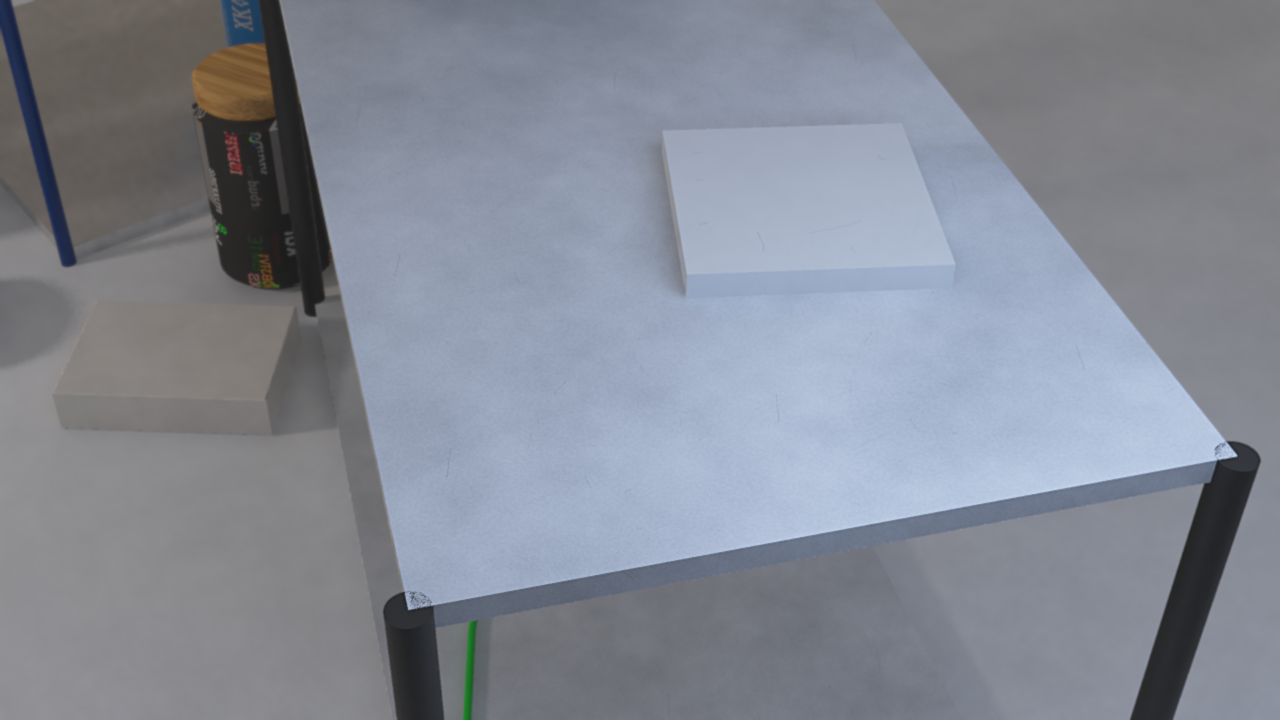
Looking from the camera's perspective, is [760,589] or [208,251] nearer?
[760,589]

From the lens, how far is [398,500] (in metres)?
0.46

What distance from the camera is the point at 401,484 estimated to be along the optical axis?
1.520 ft

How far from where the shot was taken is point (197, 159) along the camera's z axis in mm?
1058

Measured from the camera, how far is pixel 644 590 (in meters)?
0.78

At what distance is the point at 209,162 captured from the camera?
917mm

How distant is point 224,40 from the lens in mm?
1179

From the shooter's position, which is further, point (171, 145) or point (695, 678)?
point (171, 145)

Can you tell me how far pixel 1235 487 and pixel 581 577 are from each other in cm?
19.1

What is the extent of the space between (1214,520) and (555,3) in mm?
345

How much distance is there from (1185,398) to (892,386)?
0.287 ft

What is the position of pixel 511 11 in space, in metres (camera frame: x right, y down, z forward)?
(-0.053, -0.143, 0.680)

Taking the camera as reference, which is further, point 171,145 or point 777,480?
point 171,145

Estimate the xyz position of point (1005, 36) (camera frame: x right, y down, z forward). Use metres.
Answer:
(0.268, -0.237, 1.217)

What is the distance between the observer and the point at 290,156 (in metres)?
0.88

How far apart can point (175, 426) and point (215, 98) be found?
176 mm

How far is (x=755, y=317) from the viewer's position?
0.52 m
